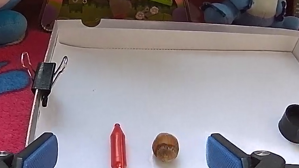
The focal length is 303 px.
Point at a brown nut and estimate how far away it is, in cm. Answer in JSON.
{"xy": [166, 145], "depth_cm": 21.2}
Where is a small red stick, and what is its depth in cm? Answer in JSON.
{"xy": [118, 152], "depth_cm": 21.0}
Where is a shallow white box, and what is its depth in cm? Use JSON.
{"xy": [176, 41], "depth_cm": 32.9}
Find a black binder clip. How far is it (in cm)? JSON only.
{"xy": [45, 75], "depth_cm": 23.1}
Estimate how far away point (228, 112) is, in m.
0.265
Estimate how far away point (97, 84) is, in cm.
27.7
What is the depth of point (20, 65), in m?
0.292
